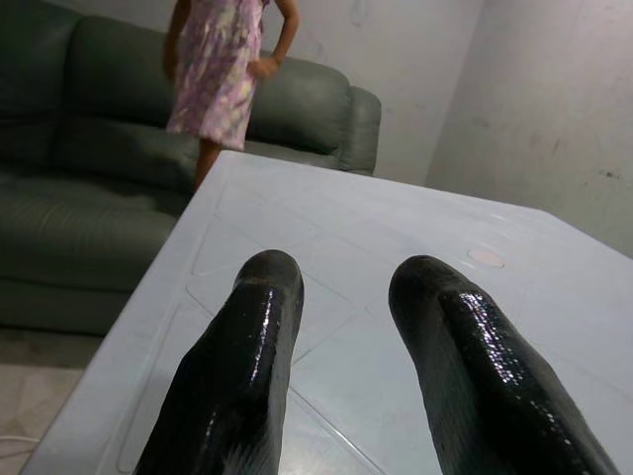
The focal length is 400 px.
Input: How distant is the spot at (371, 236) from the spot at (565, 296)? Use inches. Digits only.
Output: 9.7
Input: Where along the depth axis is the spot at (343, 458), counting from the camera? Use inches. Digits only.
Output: 7.9
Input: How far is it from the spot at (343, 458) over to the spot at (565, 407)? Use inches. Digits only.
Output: 6.6
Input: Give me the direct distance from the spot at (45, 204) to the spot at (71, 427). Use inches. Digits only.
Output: 40.1
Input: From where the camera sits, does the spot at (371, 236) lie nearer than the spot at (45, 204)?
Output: Yes.
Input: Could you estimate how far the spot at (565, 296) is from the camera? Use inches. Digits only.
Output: 19.3
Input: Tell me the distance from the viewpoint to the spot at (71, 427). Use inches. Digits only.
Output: 7.1
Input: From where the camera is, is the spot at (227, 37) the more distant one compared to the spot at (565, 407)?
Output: Yes.
